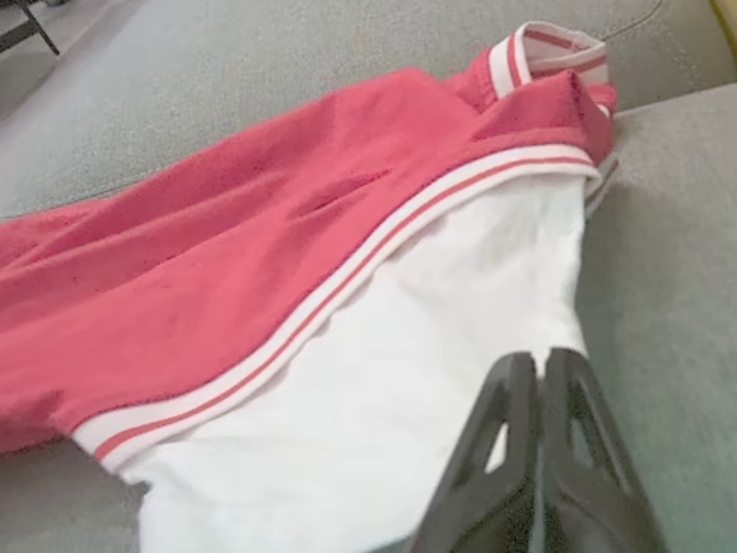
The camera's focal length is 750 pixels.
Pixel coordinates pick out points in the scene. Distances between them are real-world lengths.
From point [58, 487] to point [26, 390] it is 31 mm.
Point [58, 487] has a depth from the camera of 240 mm.
Ranking point [126, 334] and point [179, 234] by depth, the farther comes out as point [179, 234].
Along the camera's viewing axis, point [451, 124] is 266 mm out.
The 3D distance between point [100, 305] and point [451, 124] comes to 131 mm.
In the real scene, point [18, 53] and point [126, 334] are separated by 2770 mm, point to point.
With point [26, 390] set to zero depth, point [18, 53] sits at 2473 mm.
By my estimate, point [100, 305] is 267 mm from the camera.
